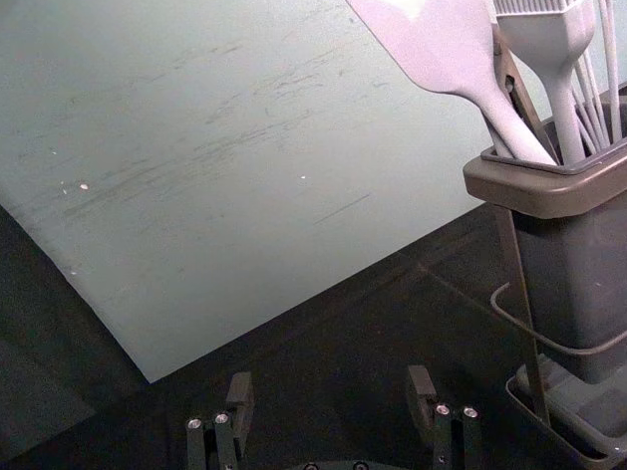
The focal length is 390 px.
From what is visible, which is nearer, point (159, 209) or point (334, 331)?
point (334, 331)

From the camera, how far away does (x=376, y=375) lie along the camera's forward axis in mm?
450

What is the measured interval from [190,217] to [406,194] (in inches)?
16.36

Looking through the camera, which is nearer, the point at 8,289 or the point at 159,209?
the point at 8,289

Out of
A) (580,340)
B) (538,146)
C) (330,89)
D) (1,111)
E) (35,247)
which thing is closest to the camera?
(538,146)

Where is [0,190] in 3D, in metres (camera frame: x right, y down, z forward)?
(-0.450, -0.064, 0.560)

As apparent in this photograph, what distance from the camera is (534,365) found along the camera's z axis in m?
0.324

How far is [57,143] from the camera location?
1.847 ft

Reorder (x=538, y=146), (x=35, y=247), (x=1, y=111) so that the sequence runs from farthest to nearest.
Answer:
(x=35, y=247) > (x=1, y=111) > (x=538, y=146)

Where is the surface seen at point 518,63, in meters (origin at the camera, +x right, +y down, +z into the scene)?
(0.409, -0.342, 0.767)

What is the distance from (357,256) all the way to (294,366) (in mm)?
341

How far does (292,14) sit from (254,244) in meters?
0.387

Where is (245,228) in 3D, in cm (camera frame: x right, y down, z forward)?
(-12.0, -1.2, 70.0)

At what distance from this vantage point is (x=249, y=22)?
1.938 feet

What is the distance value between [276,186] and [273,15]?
0.892 ft

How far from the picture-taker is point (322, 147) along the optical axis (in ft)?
2.284

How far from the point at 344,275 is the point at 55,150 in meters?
0.538

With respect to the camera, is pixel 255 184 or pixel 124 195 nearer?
pixel 124 195

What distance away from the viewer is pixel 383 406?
415mm

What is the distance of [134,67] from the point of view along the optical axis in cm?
56.1

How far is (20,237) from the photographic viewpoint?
560 millimetres

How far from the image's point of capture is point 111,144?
0.586 meters

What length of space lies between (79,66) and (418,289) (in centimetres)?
56.3
